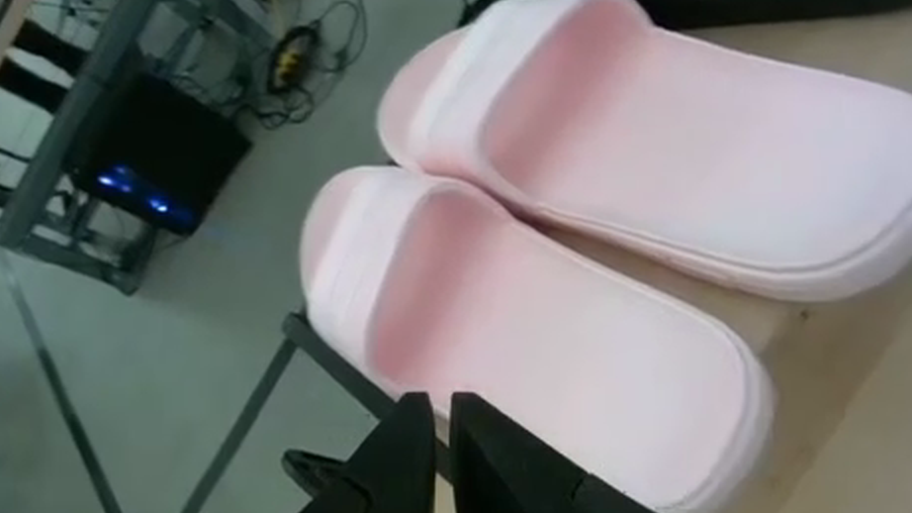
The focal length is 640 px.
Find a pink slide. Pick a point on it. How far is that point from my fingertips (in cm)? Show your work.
Where the fingertips would meet: pixel (434, 413), depth ≈ 11.0 cm
Pink slide: pixel (758, 167), depth ≈ 21.9 cm
Forward = object depth - fingertip depth = 21.9 - 11.0 = 10.9 cm
Right of the fingertips ≈ 12.2 cm
Down from the fingertips ≈ -6.5 cm
Total distance = √(forward² + right² + down²) = √(10.9² + 12.2² + (-6.5)²) = 17.6 cm
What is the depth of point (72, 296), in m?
3.014
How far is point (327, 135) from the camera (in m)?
2.137
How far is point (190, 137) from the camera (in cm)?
231.7
